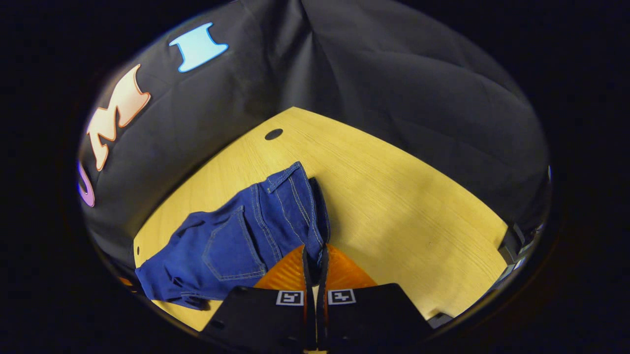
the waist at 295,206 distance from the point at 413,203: 15.7 centimetres.
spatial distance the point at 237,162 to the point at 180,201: 23.4 centimetres.
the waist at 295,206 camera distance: 19.9 centimetres.
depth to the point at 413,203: 18.0 centimetres.
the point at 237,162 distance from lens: 37.2 centimetres.
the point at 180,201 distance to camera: 33.6 centimetres.
